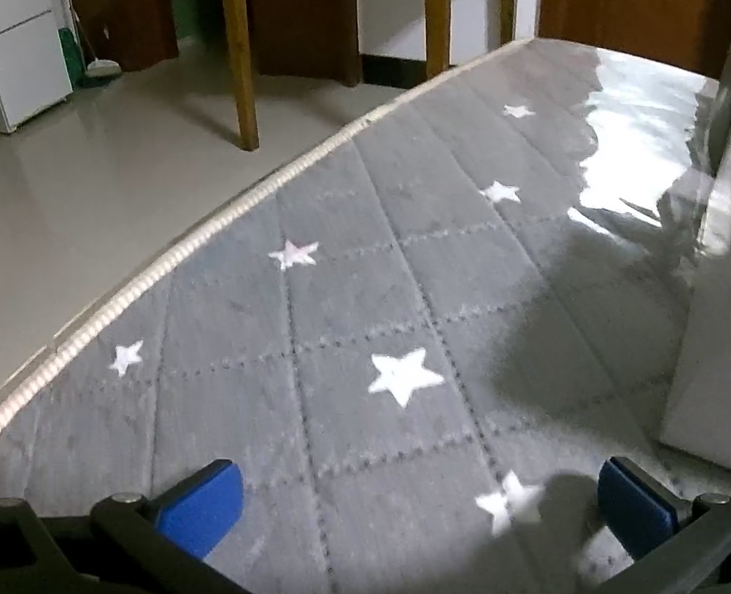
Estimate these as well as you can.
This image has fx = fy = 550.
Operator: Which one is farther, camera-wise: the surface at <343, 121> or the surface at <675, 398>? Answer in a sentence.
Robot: The surface at <343, 121> is further.
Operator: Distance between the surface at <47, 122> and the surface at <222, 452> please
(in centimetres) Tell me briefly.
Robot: About 320.0 cm.
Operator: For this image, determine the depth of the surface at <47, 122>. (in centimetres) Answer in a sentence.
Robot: The surface at <47, 122> sits about 260.6 cm away.
